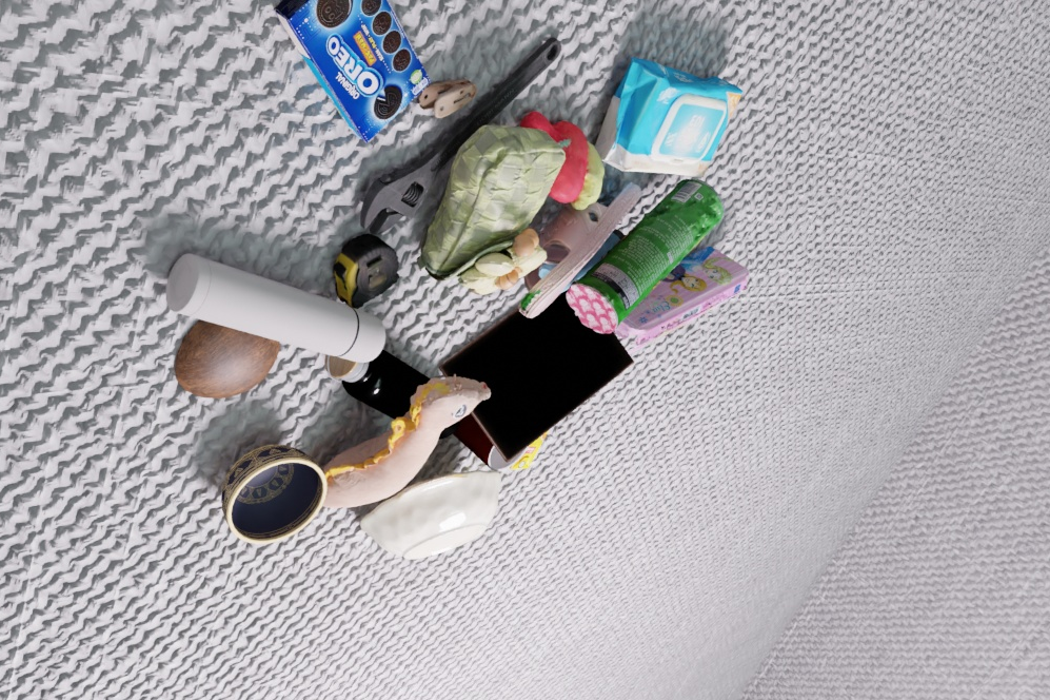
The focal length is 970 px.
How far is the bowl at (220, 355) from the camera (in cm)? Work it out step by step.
Endpoints: (176, 351), (267, 376)
True size ≈ 9.0 cm
Apparent size = √((267 − 176)² + (376 − 351)²) = 94 px
Depth = focal length × true size ÷ apparent size = 970 × 9.0 ÷ 94 = 92.9 cm
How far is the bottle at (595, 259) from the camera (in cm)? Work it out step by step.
Endpoints: (538, 274), (624, 235)
True size ≈ 11.5 cm
Apparent size = √((624 − 538)² + (274 − 235)²) = 94 px
Depth = focal length × true size ÷ apparent size = 970 × 11.5 ÷ 94 = 118.7 cm
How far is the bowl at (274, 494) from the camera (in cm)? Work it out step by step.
Endpoints: (222, 492), (326, 492)
True size ≈ 11.1 cm
Apparent size = 326 − 222 = 104 px
Depth = focal length × true size ÷ apparent size = 970 × 11.1 ÷ 104 = 103.5 cm
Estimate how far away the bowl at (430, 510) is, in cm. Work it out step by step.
Endpoints: (361, 529), (502, 481)
True size ≈ 18.6 cm
Apparent size = √((502 − 361)² + (529 − 481)²) = 149 px
Depth = focal length × true size ÷ apparent size = 970 × 18.6 ÷ 149 = 121.1 cm
